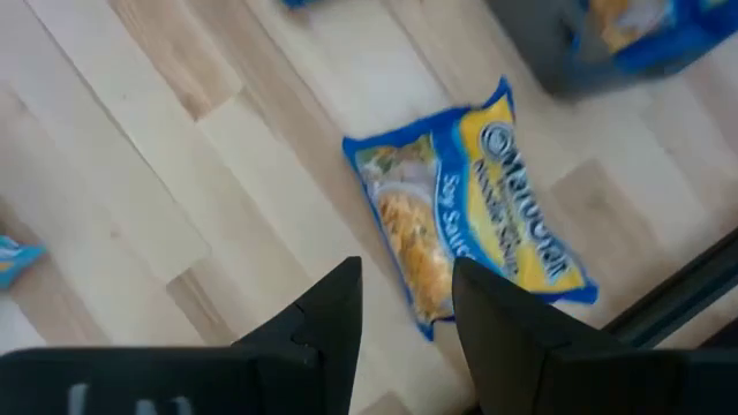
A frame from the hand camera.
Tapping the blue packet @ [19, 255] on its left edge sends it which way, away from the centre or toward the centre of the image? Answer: Toward the centre.
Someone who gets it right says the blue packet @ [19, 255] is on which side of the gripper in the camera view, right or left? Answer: Left.
